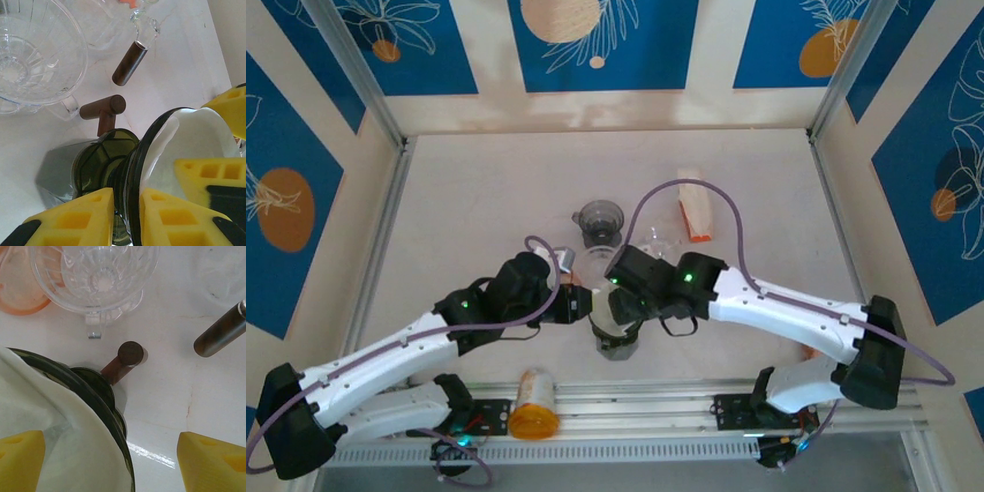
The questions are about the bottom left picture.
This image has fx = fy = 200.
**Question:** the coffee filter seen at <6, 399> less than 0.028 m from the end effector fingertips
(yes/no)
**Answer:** no

